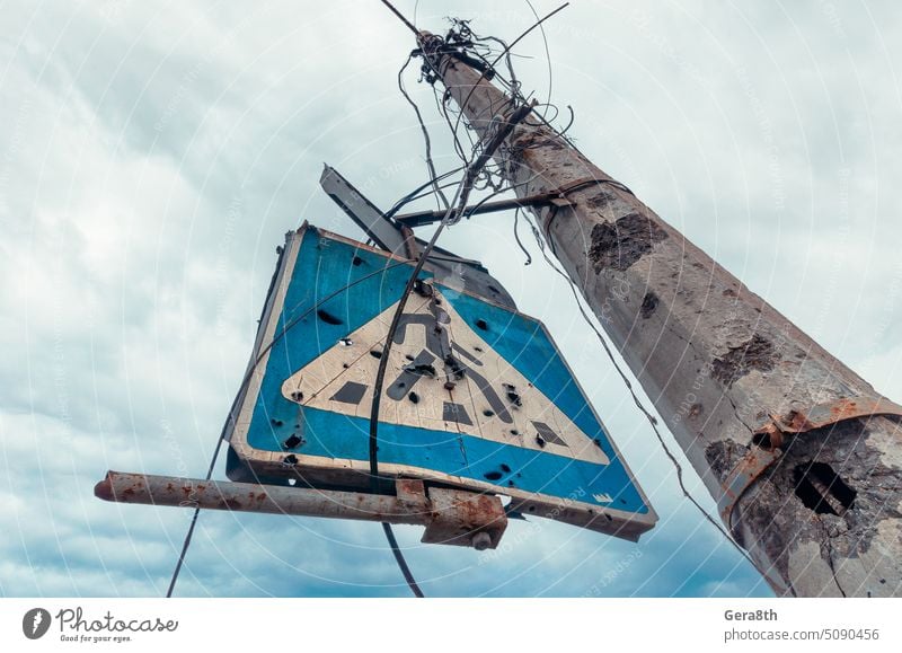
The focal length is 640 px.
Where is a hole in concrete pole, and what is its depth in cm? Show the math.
Position in the image: (822, 488)
Endpoints: (795, 469), (849, 508)
Size in pixels = sqrt((849 - 795)**2 + (508 - 469)**2) = 67 px
Physical size ~ 7.8 cm
Distance = focal length * physical size / size in pixels = 640 * 7.8 / 67 = 74.5 cm
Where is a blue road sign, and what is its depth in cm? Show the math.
Position in the image: (431, 391)
Endpoints: (262, 331), (654, 513)
Size in pixels = sqrt((654 - 262)**2 + (513 - 331)**2) = 432 px
Physical size ~ 82.6 cm
Distance = focal length * physical size / size in pixels = 640 * 82.6 / 432 = 122.4 cm
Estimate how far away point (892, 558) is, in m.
0.662
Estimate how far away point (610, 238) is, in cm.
115.1
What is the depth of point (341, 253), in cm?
145.1
